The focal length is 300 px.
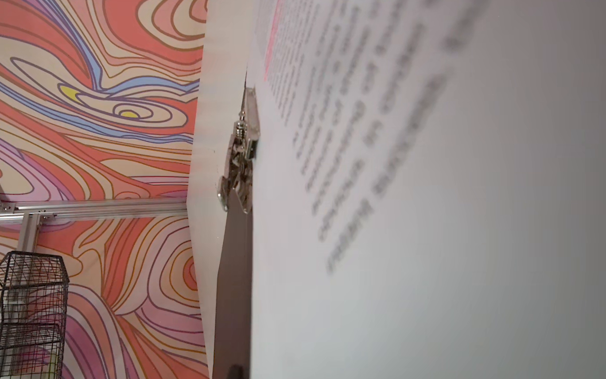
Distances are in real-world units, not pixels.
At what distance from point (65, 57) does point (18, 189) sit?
1.188 feet

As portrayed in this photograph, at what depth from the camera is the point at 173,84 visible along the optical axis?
0.550 meters

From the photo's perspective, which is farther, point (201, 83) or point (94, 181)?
point (94, 181)

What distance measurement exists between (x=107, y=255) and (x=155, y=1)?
53.4 centimetres

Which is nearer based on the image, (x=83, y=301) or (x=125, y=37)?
(x=125, y=37)

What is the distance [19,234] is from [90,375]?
347 millimetres

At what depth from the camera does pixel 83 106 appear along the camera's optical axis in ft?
1.692

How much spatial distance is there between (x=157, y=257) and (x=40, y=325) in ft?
0.887

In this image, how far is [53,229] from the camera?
2.065ft

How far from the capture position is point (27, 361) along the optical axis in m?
0.446

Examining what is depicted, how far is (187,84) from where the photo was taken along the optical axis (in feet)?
1.843

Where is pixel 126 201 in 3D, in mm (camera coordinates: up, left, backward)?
(-27, 476, -725)

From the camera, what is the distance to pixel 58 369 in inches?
18.05

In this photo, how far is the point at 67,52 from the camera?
17.47 inches

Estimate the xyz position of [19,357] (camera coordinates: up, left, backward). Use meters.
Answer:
(-0.293, 0.527, -0.444)

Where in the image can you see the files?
[409,138]

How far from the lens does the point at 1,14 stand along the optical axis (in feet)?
1.238

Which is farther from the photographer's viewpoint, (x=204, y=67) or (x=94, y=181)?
(x=94, y=181)
